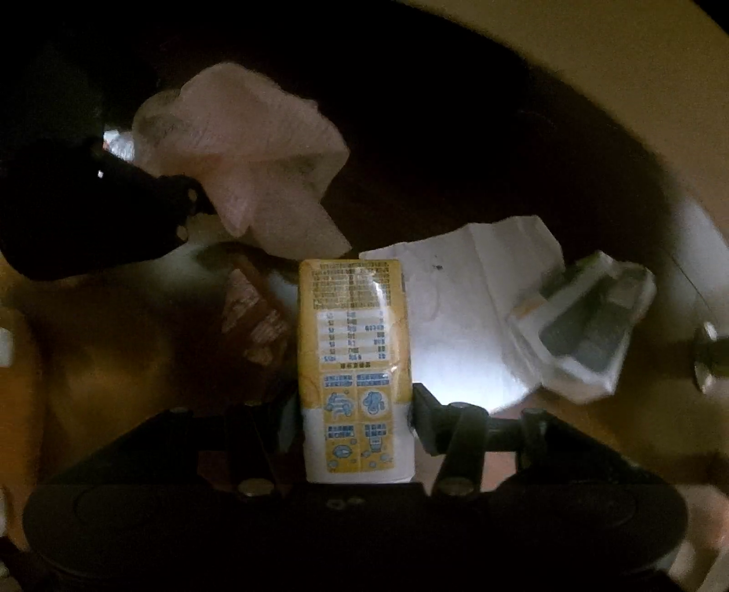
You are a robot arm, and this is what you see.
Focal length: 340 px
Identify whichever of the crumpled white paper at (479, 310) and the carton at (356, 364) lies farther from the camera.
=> the crumpled white paper
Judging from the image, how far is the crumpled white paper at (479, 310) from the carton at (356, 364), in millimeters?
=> 132mm
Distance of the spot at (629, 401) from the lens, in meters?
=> 0.222m
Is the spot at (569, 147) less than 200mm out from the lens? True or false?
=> false
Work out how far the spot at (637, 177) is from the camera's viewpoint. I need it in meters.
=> 0.241m
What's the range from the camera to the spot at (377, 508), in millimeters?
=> 51mm
